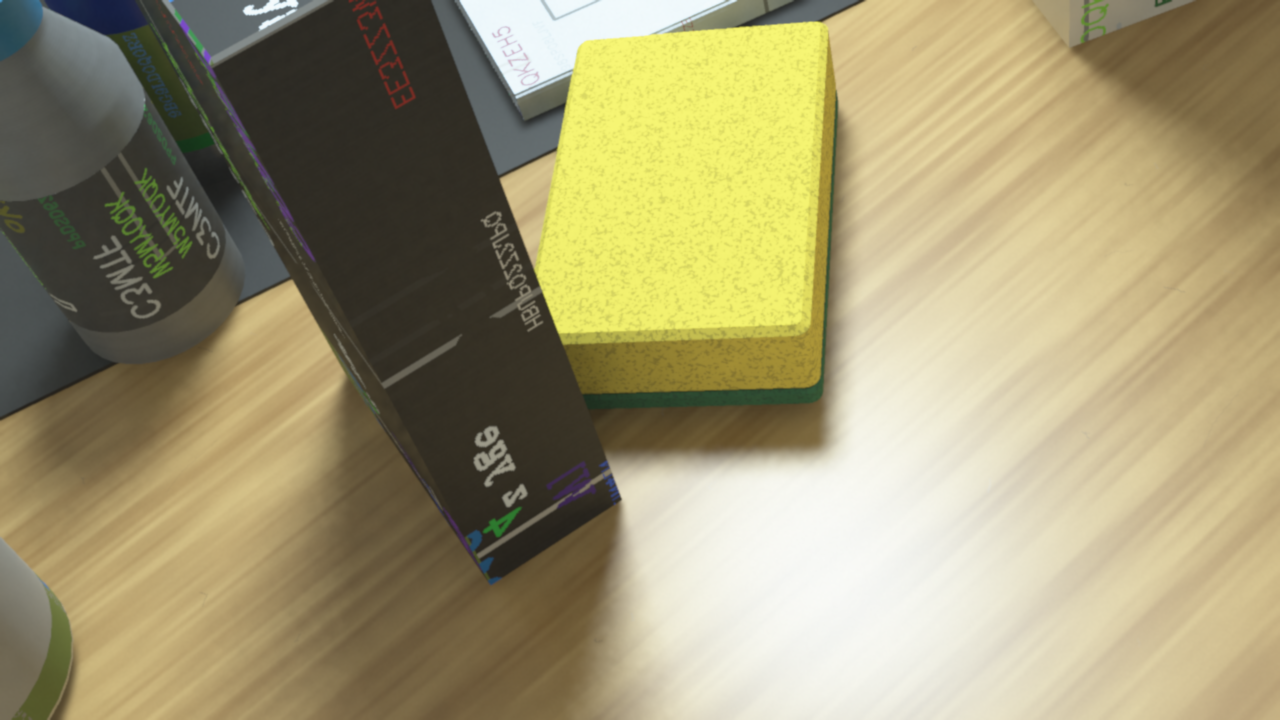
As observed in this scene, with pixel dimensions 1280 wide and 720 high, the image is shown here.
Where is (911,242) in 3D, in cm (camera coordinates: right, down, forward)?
(7.4, -3.2, 44.8)

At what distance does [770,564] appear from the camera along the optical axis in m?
0.395

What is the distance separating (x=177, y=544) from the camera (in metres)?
0.435

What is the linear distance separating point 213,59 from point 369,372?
100mm

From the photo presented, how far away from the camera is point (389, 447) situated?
1.445 ft

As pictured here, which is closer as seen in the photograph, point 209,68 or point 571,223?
point 209,68

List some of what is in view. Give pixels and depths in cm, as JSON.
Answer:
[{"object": "sponge", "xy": [695, 217], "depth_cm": 42.5}]

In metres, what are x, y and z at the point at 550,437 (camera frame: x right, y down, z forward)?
(-0.021, 0.018, 0.383)

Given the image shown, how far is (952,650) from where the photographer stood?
1.220 ft

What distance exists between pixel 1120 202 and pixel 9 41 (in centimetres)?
28.9

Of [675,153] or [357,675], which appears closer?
[357,675]

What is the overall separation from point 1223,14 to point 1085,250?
98mm

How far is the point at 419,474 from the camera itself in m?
0.410

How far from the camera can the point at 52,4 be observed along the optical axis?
1.533ft

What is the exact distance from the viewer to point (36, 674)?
0.397 meters

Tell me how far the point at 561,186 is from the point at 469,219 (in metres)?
0.118

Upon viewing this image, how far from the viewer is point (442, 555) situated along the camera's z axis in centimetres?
41.6
